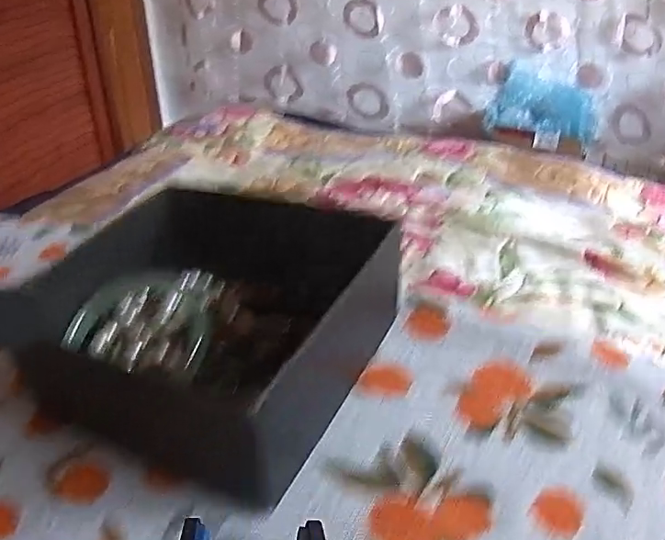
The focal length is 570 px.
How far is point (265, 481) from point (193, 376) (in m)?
0.061

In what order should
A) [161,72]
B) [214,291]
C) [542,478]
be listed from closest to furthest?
[542,478] < [214,291] < [161,72]

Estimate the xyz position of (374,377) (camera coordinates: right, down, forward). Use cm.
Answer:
(1.8, 4.6, 24.2)

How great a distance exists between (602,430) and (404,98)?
190.0 cm

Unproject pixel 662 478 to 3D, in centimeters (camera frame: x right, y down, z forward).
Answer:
(13.8, 7.4, 19.2)

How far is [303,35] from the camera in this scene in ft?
6.484

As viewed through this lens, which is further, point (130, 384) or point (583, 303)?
point (583, 303)

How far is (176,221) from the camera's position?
0.290m

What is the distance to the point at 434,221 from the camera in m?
1.005

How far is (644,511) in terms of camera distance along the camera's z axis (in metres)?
0.179

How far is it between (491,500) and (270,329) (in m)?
0.109

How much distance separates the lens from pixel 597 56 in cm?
166.8

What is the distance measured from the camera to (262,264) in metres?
0.279

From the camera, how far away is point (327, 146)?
132.6cm

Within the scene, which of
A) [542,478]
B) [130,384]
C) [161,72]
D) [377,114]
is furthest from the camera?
[161,72]

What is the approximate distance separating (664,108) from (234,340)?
6.264 feet

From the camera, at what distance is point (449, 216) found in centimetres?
102.6

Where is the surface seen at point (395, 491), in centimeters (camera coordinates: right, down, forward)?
(2.4, 7.8, 19.1)

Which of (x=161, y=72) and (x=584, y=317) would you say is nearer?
(x=584, y=317)

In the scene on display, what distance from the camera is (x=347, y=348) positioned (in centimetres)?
21.2

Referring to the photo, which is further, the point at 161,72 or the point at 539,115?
the point at 161,72

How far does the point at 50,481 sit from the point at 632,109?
197.7 centimetres

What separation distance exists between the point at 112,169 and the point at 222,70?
44.88 inches
